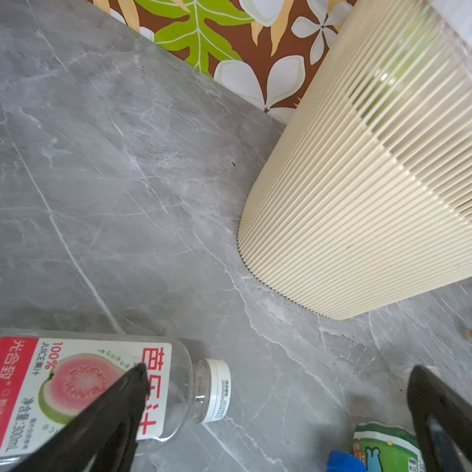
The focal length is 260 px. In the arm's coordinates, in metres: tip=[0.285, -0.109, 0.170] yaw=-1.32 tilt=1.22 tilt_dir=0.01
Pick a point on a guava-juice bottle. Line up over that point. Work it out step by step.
Guava-juice bottle: pixel (14, 382)
Spot straight below the gripper: (178, 418)
Offset right in the picture ≈ -0.088 m
Offset up in the picture ≈ 0.010 m
Picture right, in the arm's axes = (cos(yaw), sin(yaw)) = (cos(-1.32), sin(-1.32)) = (0.248, -0.969)
Picture up, in the arm's axes = (-sin(yaw), cos(yaw)) = (0.969, 0.248)
Move = offset right × picture right + offset up × picture up = -0.088 × (0.248, -0.969) + 0.010 × (0.969, 0.248) = (-0.012, 0.088) m
Goal = tip + move = (0.285, -0.109) + (-0.012, 0.088) = (0.273, -0.021) m
Length of the move = √((-0.012)² + 0.088²) = 0.089 m
Lined up before moving (within 0.02 m)? 0.089 ≥ 0.02, so no
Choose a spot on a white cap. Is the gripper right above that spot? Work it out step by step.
White cap: pixel (218, 367)
Spot straight below the gripper: (178, 418)
Offset right in the picture ≈ 0.025 m
Offset up in the picture ≈ 0.032 m
Picture right, in the arm's axes = (cos(yaw), sin(yaw)) = (cos(-1.32), sin(-1.32)) = (0.248, -0.969)
Picture up, in the arm's axes = (-sin(yaw), cos(yaw)) = (0.969, 0.248)
Move = offset right × picture right + offset up × picture up = 0.025 × (0.248, -0.969) + 0.032 × (0.969, 0.248) = (0.037, -0.016) m
Goal = tip + move = (0.285, -0.109) + (0.037, -0.016) = (0.322, -0.125) m
Length of the move = √(0.037² + (-0.016)²) = 0.040 m
Lined up (within 0.02 m)? 0.040 ≥ 0.02, so no
